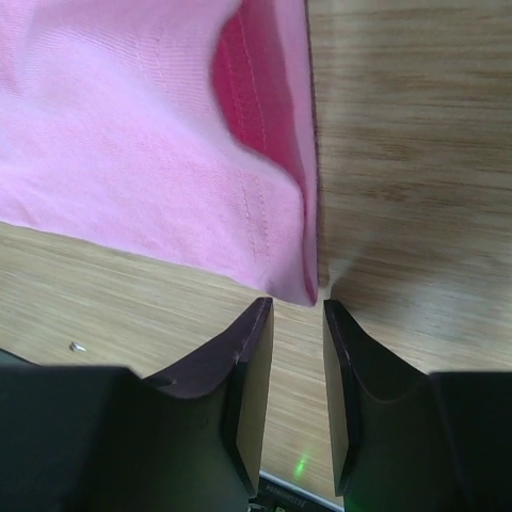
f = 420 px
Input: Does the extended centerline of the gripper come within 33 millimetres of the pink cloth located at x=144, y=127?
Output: No.
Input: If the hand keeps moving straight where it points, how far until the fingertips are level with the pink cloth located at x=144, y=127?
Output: Something like 0.03 metres.
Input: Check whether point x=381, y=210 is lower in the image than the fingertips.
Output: No.
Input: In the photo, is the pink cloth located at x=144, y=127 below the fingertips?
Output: No.
